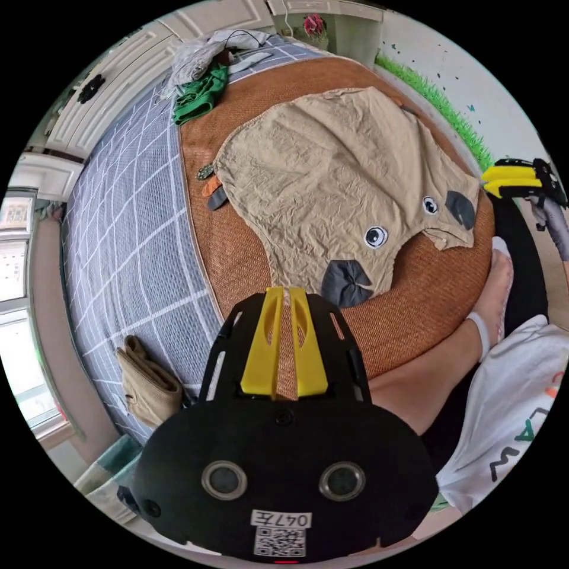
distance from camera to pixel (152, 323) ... 43.1 cm.
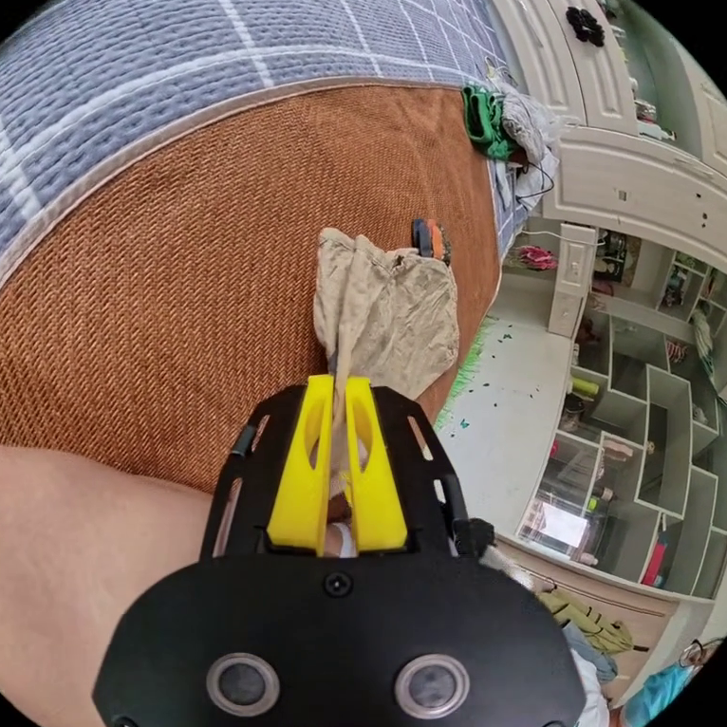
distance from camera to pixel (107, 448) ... 14.4 cm.
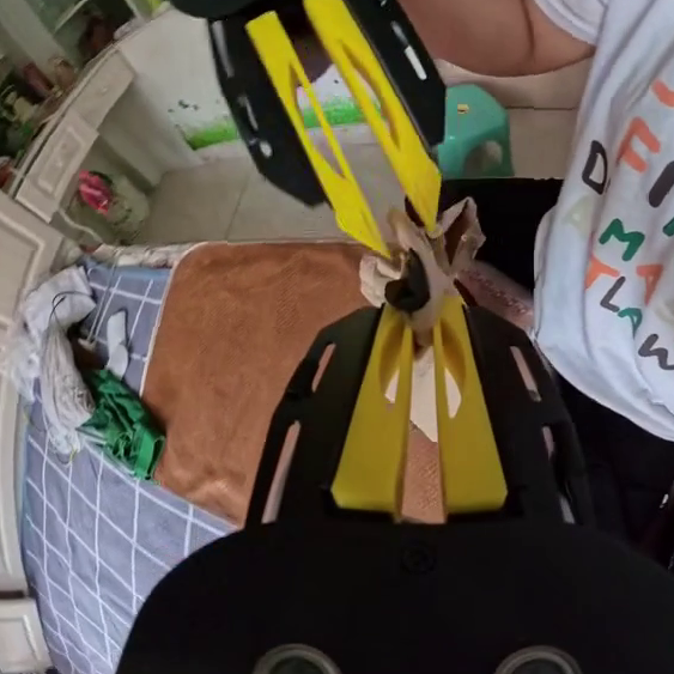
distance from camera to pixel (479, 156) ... 130.1 cm.
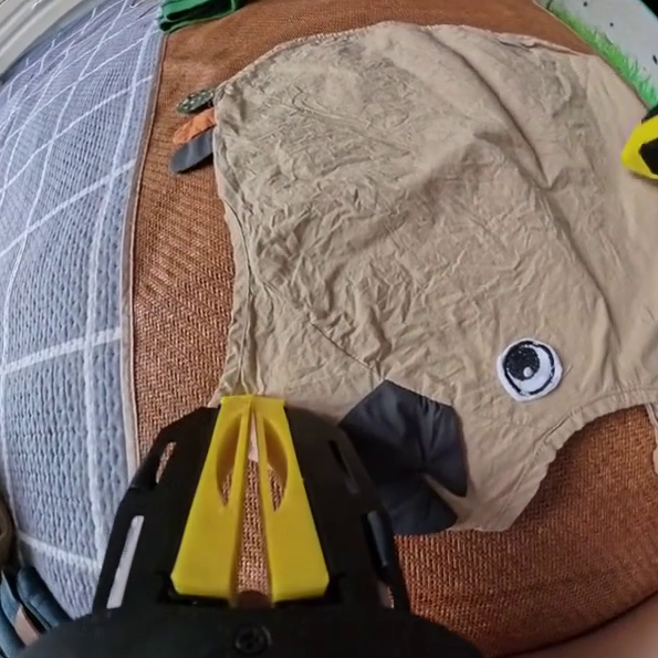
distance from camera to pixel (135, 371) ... 24.2 cm.
